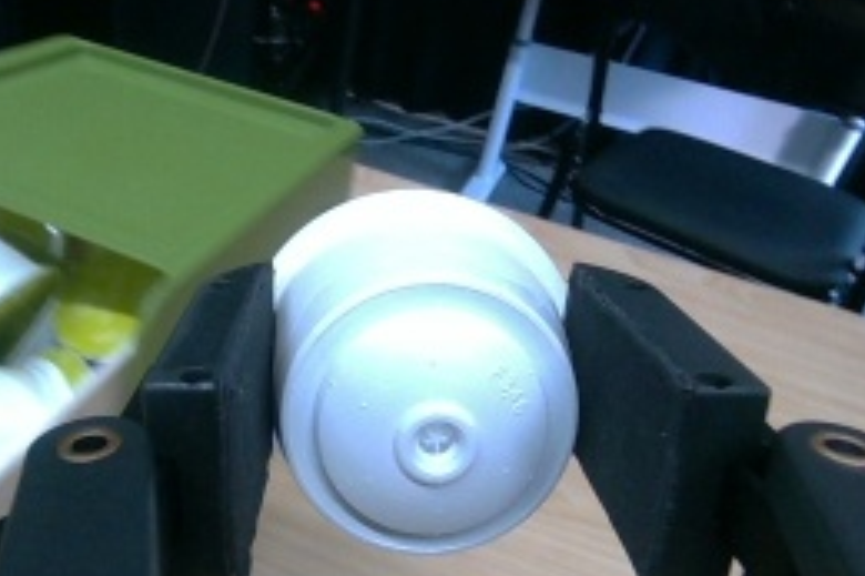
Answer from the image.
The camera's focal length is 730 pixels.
The estimated length of the white cup at pixel (424, 377) is 5.1 cm.
The breadth of the white cup at pixel (424, 377) is about 3.5 cm.
A straight line from the box at pixel (174, 168) to the white cup at pixel (424, 377) would be 15.9 cm long.
The estimated depth of the white cup at pixel (424, 377) from the camera is 8.4 cm.
